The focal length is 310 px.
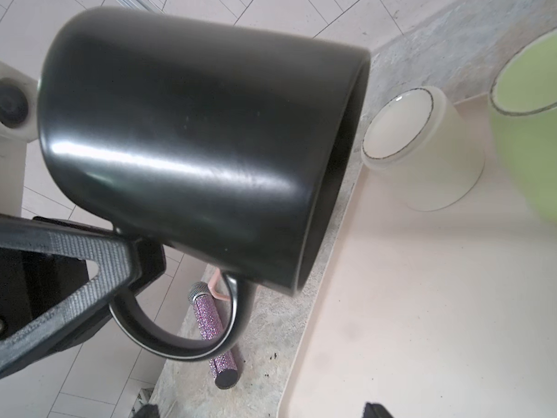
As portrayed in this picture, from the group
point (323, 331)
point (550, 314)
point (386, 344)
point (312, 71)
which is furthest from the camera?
point (323, 331)

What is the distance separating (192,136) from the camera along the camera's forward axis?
0.089 m

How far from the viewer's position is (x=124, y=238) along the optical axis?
0.398 feet

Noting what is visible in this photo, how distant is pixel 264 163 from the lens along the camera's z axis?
85 millimetres

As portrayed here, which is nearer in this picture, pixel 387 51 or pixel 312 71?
pixel 312 71

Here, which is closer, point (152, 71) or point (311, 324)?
point (152, 71)

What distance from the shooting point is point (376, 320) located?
1.019ft

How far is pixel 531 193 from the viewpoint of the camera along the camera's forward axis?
230 millimetres

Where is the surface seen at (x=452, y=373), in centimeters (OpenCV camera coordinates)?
(13.4, 12.0, 23.8)

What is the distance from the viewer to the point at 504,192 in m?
0.284

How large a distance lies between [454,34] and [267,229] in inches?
18.42

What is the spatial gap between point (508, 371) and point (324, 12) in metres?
0.573

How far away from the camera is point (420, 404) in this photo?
0.796 feet

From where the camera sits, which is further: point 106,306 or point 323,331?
point 323,331

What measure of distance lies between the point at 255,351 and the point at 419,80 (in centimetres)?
41.9

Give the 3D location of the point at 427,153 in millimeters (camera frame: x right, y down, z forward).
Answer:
(125, -42, 278)

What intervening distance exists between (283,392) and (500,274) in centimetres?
24.0

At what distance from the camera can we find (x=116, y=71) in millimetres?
94

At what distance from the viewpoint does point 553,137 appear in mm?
186

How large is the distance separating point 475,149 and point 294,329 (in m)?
0.270

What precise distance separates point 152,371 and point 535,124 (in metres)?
0.787

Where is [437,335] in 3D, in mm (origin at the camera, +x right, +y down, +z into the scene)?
(132, 101, 261)

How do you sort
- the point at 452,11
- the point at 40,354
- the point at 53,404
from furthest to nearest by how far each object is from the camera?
the point at 53,404, the point at 452,11, the point at 40,354
